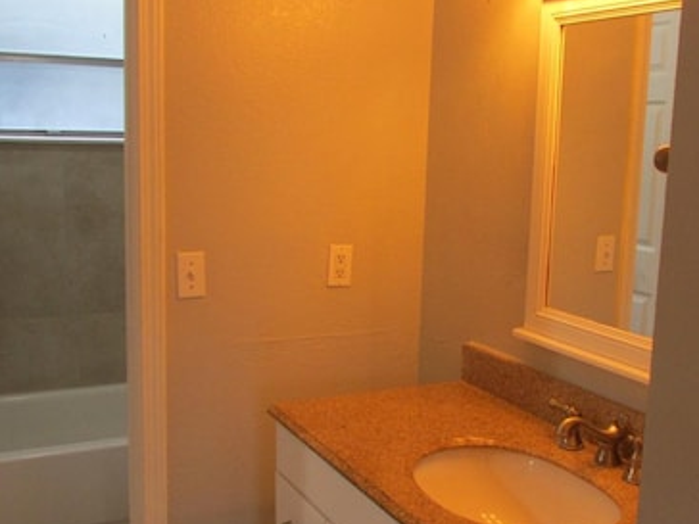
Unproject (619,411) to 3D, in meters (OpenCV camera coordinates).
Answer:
(0.55, 0.31, 1.70)

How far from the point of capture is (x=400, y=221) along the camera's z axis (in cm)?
234

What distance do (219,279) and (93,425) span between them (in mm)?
1892

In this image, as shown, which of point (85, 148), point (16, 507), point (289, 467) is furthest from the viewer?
point (85, 148)

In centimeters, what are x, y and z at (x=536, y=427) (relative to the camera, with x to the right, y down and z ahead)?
(42, 37, 188)

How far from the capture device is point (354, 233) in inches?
90.1

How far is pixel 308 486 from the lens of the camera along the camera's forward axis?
186 cm

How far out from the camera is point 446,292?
7.54ft

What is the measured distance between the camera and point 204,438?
2.21m

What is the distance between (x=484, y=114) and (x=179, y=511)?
1280mm

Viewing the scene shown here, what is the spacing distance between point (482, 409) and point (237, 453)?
0.69 metres

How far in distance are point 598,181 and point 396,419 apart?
2.25 ft

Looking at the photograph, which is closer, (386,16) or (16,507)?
(386,16)

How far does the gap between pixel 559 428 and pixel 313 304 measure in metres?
0.79

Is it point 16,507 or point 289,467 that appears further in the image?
point 16,507

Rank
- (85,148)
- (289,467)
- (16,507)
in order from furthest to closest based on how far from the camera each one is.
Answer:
1. (85,148)
2. (16,507)
3. (289,467)

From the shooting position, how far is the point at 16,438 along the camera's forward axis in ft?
11.9

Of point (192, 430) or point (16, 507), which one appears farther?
point (16, 507)

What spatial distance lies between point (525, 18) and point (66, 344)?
8.38ft

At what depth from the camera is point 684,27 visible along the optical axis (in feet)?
2.29

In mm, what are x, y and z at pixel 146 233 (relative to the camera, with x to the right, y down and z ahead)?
(-477, -68, 2043)

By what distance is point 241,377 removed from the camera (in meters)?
2.23

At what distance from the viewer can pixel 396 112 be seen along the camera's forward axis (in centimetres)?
228
